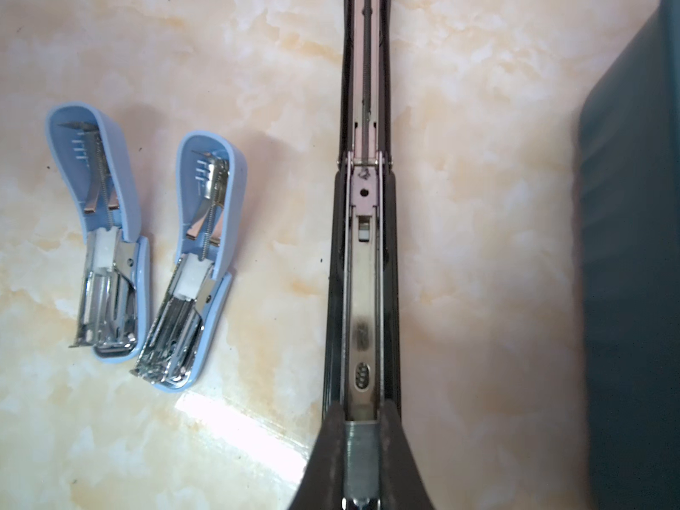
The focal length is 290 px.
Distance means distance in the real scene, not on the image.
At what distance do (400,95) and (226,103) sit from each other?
0.336 feet

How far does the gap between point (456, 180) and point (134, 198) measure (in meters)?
0.165

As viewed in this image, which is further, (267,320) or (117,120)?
(117,120)

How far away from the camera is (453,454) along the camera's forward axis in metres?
0.125

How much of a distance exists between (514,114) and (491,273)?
86mm

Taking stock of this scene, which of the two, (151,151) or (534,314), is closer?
(534,314)

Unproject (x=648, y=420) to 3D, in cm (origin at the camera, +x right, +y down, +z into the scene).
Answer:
(9.6, 4.8, 8.2)

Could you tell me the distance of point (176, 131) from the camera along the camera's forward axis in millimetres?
174

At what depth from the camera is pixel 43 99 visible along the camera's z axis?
18.9cm

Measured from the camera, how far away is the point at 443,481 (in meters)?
0.124

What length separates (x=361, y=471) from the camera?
8.7 cm

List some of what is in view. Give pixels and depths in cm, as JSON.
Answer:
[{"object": "long black stapler", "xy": [366, 274], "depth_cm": 11.6}, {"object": "teal tray", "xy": [641, 265], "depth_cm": 8.9}]

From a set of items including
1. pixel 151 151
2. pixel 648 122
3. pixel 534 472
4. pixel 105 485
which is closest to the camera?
pixel 648 122

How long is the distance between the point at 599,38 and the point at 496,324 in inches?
6.62

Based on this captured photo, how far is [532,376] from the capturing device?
12.7 centimetres

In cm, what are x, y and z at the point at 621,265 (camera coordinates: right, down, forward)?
(10.6, 0.4, 10.0)

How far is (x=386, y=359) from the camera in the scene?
109 mm

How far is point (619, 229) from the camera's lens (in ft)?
0.337
